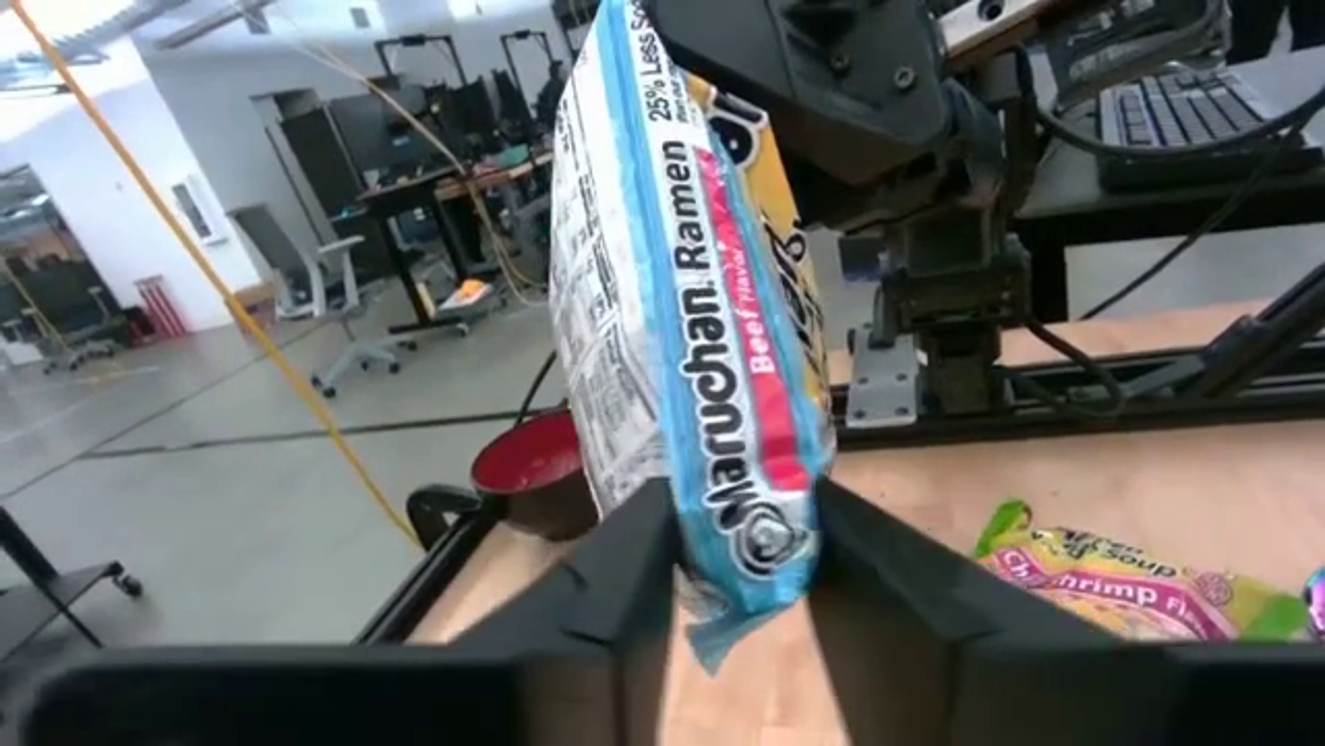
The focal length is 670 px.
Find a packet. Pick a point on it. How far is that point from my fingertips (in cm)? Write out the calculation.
Where the fingertips would meet: pixel (730, 496), depth ≈ 11.0 cm
Packet: pixel (688, 320), depth ≈ 10.2 cm
Ahead = object depth − fingertip depth = 10.2 − 11.0 = -0.8 cm
Right of the fingertips ≈ -0.7 cm
Down from the fingertips ≈ -2.8 cm
Distance = √(ahead² + right² + down²) = √((-0.8)² + (-0.7)² + (-2.8)²) = 3.0 cm
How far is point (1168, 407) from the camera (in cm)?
41.6
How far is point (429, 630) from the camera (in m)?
0.445
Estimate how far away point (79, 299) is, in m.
5.493
